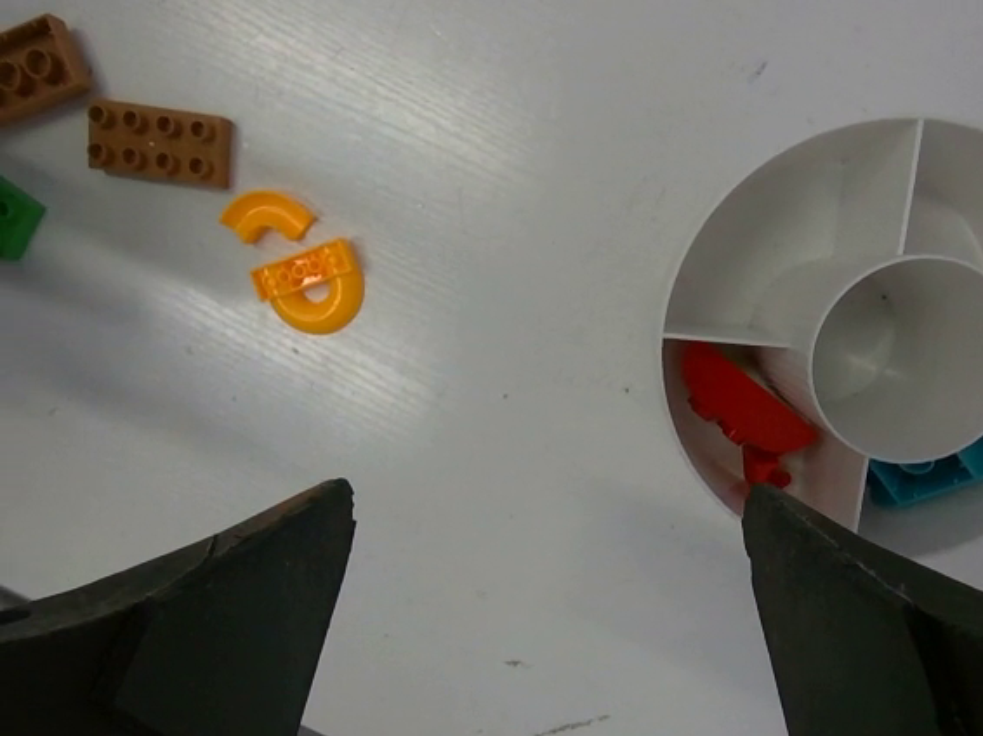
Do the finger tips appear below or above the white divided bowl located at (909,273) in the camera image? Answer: below
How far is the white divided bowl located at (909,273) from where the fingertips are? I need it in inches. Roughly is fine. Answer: 6
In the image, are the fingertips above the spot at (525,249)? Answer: no
